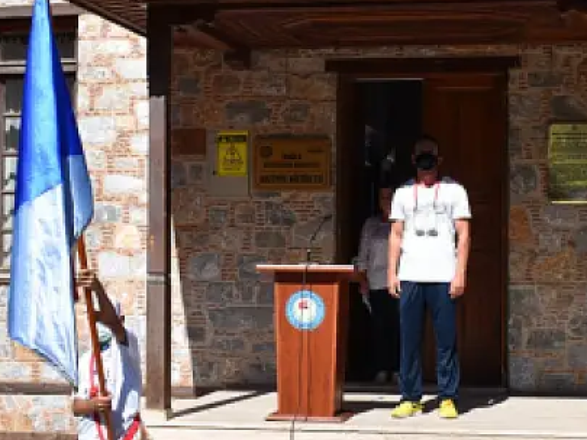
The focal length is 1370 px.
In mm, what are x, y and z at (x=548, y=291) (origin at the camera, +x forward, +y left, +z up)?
(10107, -1900, -534)

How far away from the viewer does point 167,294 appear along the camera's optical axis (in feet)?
28.8

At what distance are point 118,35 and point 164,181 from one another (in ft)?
6.95

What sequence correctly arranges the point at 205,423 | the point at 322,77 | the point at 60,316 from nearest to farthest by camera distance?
the point at 60,316
the point at 205,423
the point at 322,77

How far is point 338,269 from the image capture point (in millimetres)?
8430

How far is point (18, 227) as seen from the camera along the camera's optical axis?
669cm

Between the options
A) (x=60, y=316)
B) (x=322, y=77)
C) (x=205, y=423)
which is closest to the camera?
(x=60, y=316)

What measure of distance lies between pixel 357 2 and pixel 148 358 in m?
2.65

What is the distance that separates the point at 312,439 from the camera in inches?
325

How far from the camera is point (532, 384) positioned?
33.1 feet

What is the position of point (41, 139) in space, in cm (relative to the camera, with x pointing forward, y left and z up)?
(673, 123, 39)

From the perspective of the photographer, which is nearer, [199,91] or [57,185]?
[57,185]

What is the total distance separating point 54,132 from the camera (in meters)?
6.72

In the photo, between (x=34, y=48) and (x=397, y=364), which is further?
(x=397, y=364)

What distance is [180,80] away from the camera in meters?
10.7

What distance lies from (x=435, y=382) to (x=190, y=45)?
3.24m

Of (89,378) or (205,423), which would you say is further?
(205,423)

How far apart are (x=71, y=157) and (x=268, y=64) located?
3.96 m

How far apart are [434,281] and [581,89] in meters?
2.38

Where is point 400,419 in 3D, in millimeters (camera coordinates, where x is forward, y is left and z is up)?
(8671, -684, -1270)

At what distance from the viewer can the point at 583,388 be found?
10005 millimetres

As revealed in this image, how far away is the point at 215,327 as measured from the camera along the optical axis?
10.6 metres

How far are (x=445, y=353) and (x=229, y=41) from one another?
2965 millimetres
